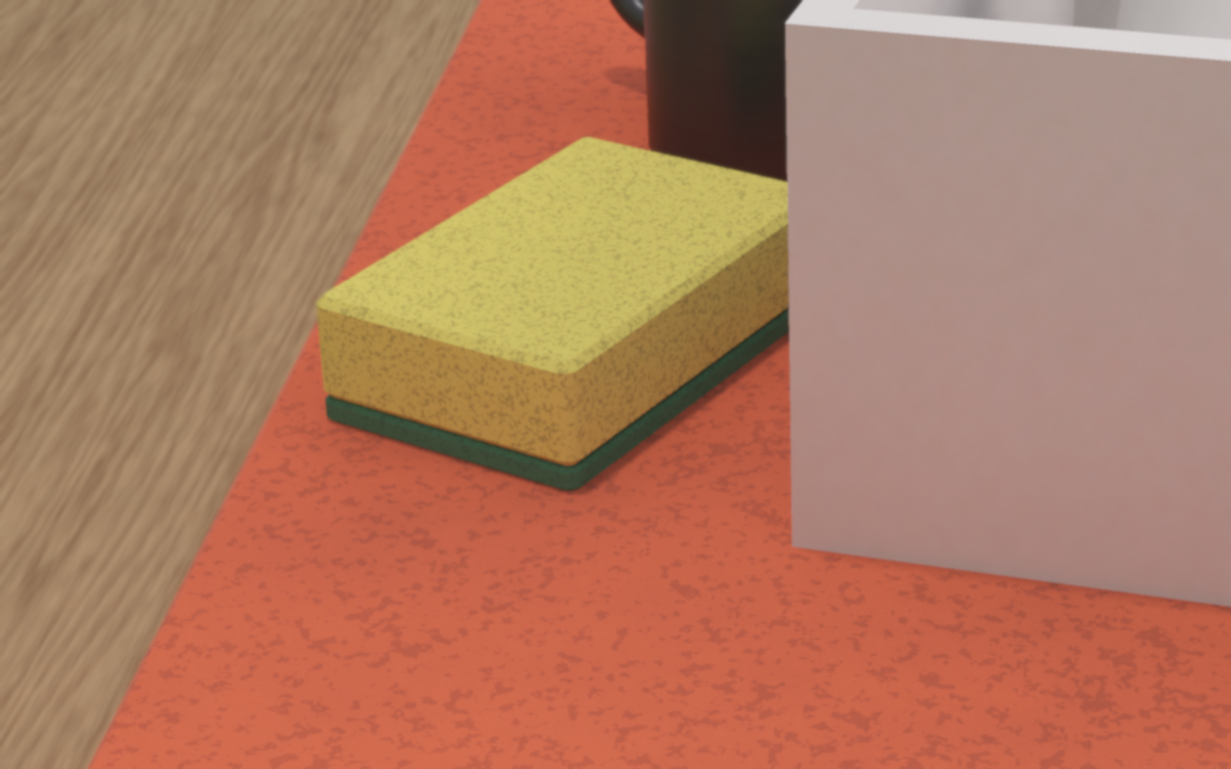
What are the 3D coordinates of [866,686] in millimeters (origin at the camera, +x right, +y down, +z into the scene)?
(50, 60, 617)

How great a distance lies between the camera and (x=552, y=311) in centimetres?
70.1

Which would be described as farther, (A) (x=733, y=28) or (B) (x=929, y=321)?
(A) (x=733, y=28)

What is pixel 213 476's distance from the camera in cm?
216.3

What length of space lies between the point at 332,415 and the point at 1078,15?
26.0 centimetres

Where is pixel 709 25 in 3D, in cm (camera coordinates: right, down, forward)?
(2.5, -9.5, 81.9)

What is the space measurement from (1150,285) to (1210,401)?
0.028 metres

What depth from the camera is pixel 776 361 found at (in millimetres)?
745

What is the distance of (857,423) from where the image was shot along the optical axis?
648 millimetres

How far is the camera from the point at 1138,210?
1.986 ft

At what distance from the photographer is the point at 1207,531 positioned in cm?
63.2

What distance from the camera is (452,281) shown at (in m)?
0.717

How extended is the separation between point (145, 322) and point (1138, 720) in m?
1.848

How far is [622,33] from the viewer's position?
0.946 metres

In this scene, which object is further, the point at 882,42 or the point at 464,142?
the point at 464,142

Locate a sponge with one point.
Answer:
(563, 312)

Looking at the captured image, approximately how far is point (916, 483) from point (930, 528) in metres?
0.011

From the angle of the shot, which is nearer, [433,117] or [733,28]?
[733,28]
